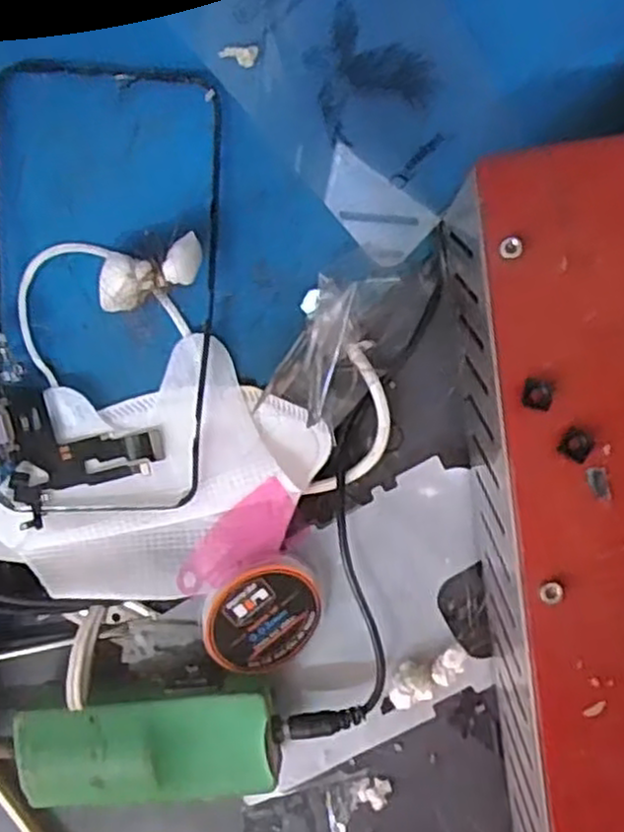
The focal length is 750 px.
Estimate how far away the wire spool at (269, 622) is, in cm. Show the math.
Opposite edges: (201, 614), (321, 614)
True span ≈ 4.6 cm
Span in pixels = 321 - 201 = 120 px
Depth = focal length · true span / span in pixels = 750 · 4.6 / 120 = 28.7 cm
